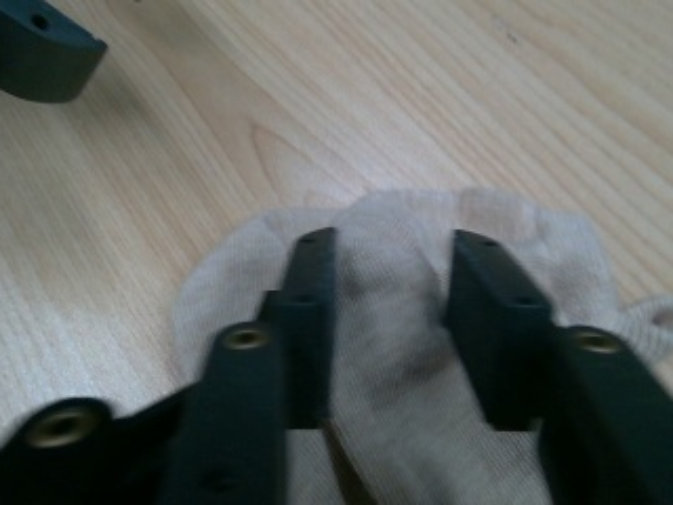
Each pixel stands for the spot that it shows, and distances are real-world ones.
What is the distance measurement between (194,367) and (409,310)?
0.162 feet

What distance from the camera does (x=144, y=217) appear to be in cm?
12.8

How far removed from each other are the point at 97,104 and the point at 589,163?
0.161 metres

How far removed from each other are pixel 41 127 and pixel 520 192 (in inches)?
5.84

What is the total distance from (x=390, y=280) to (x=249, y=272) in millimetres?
30

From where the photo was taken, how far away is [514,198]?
0.121m

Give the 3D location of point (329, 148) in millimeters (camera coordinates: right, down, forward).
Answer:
(-2, -33, 144)

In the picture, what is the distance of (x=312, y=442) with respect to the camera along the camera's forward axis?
0.270ft

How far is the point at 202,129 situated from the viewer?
0.145m

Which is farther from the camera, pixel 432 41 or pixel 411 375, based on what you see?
pixel 432 41

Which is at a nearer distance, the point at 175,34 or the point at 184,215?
the point at 184,215

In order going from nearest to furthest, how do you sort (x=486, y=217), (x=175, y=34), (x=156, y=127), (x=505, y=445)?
(x=505, y=445) < (x=486, y=217) < (x=156, y=127) < (x=175, y=34)

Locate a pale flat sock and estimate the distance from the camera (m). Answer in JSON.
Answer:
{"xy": [543, 253], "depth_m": 0.106}

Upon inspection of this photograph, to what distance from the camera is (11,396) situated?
10.5 centimetres

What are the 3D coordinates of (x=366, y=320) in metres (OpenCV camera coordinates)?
(0.006, 0.014, 0.093)

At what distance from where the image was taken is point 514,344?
7.0 centimetres

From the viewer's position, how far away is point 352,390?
86 mm

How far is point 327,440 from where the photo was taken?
84mm
